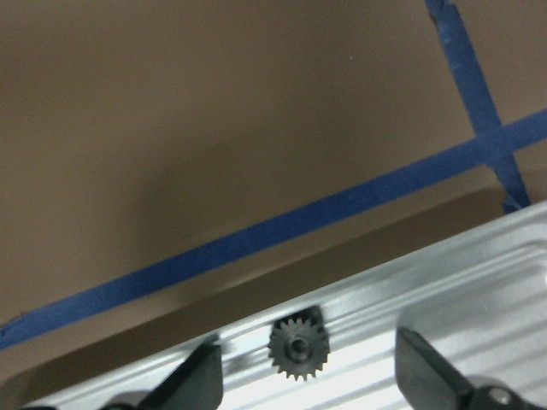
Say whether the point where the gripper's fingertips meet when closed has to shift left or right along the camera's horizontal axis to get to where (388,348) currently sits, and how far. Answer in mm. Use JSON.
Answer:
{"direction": "right", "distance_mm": 31}

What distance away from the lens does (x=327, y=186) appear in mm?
150

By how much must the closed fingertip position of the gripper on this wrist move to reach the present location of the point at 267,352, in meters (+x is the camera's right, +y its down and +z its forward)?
(-0.015, -0.001, -0.008)

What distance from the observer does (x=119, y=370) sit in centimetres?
15.0

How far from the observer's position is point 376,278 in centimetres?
14.7

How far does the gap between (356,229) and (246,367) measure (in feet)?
0.224

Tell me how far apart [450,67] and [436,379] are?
10.8 cm

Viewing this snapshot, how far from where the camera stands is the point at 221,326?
6.15 inches

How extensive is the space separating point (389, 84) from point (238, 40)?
58mm

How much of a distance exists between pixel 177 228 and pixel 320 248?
56 mm

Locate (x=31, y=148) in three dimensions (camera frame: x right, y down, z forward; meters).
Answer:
(-0.096, -0.022, 0.156)

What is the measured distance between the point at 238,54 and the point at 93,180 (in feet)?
0.244

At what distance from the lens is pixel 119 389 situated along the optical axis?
155 mm

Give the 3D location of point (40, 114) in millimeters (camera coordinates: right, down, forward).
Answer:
(-92, -36, 155)

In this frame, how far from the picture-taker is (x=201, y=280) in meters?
0.155

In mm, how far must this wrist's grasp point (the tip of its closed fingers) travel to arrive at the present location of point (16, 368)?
118

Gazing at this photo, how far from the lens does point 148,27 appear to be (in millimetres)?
151

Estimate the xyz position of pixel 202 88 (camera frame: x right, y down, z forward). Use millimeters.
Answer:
(-28, -44, 151)

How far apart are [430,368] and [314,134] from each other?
0.289 ft

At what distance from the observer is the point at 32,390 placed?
0.528 feet

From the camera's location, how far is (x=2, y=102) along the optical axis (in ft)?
0.511
